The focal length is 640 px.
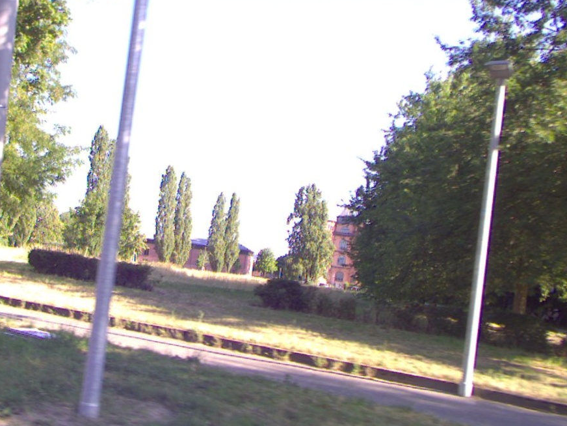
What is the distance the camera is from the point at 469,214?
1873 cm

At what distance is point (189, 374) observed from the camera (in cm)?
797

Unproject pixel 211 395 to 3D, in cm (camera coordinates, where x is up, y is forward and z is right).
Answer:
(-192, 690, -78)

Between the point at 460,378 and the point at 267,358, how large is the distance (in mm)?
3028

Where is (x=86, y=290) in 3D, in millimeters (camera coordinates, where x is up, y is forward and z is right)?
(-2095, 17517, -5566)

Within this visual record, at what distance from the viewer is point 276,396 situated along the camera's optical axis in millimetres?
7436

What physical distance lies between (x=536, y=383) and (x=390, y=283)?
23.3m

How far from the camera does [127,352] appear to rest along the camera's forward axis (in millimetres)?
8950

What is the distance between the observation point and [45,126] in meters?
27.0

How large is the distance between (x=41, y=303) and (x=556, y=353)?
12.2 m

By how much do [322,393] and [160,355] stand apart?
8.08 ft

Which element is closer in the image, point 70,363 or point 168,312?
point 70,363

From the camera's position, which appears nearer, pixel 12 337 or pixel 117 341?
pixel 12 337

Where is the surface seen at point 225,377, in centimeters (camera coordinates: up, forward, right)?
(-204, 817, -75)

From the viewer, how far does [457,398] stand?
9688 millimetres

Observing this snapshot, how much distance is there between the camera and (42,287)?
17.1 meters

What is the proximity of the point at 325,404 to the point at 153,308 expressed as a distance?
824 centimetres

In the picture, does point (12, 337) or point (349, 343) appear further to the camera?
point (349, 343)

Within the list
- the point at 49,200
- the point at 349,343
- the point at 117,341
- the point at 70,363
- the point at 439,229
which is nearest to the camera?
the point at 70,363

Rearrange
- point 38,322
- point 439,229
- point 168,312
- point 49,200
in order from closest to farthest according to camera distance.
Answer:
point 38,322
point 168,312
point 439,229
point 49,200

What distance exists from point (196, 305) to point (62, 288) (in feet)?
13.6

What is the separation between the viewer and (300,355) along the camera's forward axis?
1094 cm

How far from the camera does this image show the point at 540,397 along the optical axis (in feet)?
32.2
